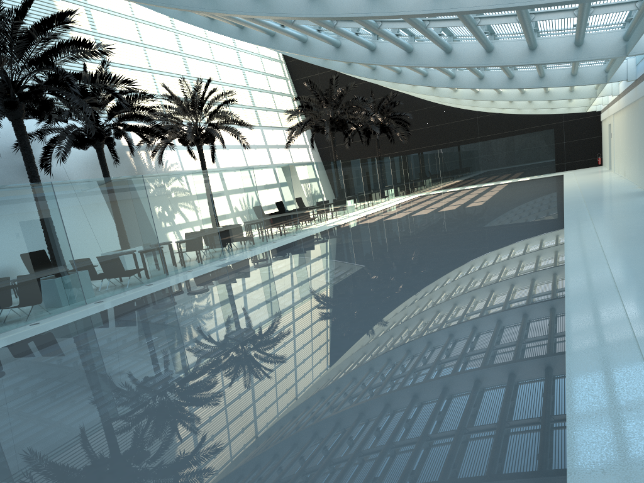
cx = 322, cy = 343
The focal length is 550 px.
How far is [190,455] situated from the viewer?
403 centimetres

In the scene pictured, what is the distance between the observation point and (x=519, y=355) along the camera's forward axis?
4.91m

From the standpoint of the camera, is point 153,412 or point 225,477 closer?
point 225,477

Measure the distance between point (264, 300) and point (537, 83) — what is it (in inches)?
551

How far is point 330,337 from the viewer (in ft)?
21.3

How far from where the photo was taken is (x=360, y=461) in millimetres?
3537

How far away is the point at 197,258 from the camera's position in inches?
622

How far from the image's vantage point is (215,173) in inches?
660

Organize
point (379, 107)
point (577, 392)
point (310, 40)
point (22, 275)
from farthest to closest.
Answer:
point (379, 107)
point (310, 40)
point (22, 275)
point (577, 392)

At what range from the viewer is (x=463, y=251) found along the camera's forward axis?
1107 centimetres

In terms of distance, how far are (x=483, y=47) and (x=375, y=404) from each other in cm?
1118

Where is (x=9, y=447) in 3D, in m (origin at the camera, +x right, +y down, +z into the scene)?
(-2.73, 0.91, 4.78)

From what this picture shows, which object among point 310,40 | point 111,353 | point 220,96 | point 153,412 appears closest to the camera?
point 153,412

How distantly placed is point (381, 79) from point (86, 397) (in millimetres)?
17812

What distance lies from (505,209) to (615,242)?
9.23 metres

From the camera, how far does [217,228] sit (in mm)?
16746

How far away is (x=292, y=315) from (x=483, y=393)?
416cm

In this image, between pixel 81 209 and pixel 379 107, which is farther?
pixel 379 107

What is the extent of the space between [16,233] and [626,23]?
1341 cm

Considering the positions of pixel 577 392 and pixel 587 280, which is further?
pixel 587 280

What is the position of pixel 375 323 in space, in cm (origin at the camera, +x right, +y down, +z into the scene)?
(66, -25, 678)

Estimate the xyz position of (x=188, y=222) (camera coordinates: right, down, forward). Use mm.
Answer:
(-3760, -3426, 15499)

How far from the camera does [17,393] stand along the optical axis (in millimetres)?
6372
